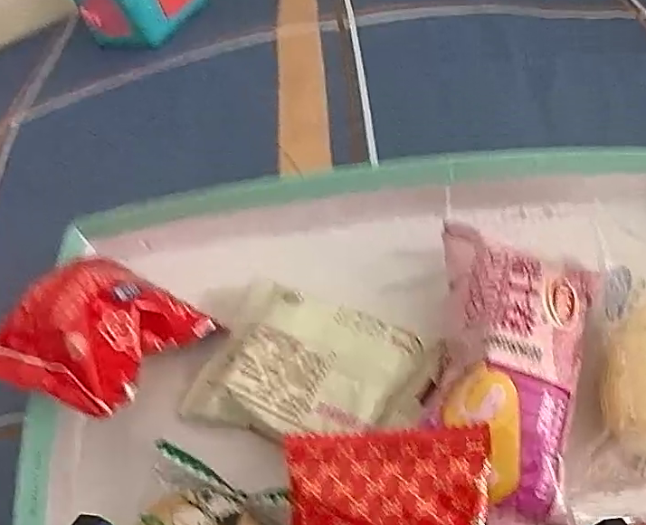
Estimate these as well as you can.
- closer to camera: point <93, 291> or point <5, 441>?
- Point <93, 291>.
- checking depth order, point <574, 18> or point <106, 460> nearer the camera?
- Point <106, 460>.
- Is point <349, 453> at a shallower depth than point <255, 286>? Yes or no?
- Yes.
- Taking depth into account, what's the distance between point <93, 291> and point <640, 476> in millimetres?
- 187 millimeters.
